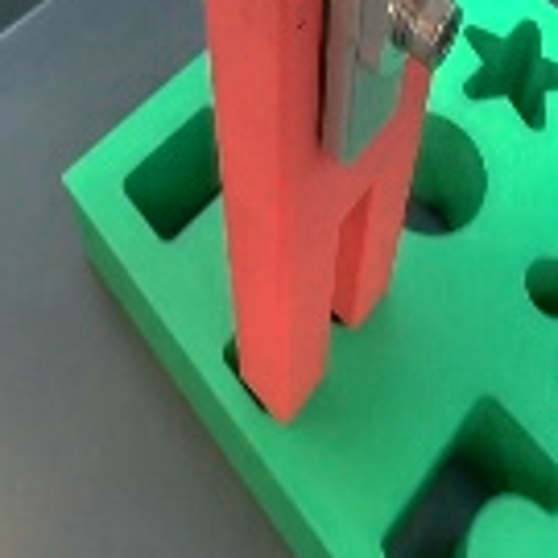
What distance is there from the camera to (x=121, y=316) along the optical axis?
312 millimetres

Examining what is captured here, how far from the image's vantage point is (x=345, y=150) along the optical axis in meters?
0.140

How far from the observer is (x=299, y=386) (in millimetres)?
223

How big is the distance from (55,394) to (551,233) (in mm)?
224

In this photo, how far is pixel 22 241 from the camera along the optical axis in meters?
0.328

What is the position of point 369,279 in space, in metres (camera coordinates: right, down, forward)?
(0.032, 0.000, 0.231)

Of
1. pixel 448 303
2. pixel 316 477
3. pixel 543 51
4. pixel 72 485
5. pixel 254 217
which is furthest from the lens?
pixel 543 51

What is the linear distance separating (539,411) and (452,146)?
0.341 ft

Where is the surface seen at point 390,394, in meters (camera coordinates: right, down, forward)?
(0.041, 0.032, 0.244)

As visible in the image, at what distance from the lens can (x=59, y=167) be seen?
0.347 meters

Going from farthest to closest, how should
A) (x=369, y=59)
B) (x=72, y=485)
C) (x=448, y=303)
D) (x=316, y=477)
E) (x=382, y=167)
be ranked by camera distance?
(x=72, y=485) > (x=448, y=303) > (x=316, y=477) > (x=382, y=167) > (x=369, y=59)

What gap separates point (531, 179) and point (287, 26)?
0.200m

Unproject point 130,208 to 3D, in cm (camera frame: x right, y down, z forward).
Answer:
(-6.4, -2.3, 27.5)

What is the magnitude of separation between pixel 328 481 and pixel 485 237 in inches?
4.05

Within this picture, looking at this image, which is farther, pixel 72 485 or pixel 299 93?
pixel 72 485

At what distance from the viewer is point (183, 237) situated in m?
0.269

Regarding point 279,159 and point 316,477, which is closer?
point 279,159

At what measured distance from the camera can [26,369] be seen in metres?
0.301

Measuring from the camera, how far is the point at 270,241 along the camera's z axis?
0.529 feet

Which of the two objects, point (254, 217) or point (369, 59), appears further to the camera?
point (254, 217)

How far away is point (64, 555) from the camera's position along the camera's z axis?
27.0 centimetres

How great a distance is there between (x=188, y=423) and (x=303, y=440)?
0.074 meters

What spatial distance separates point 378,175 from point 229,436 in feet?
0.367
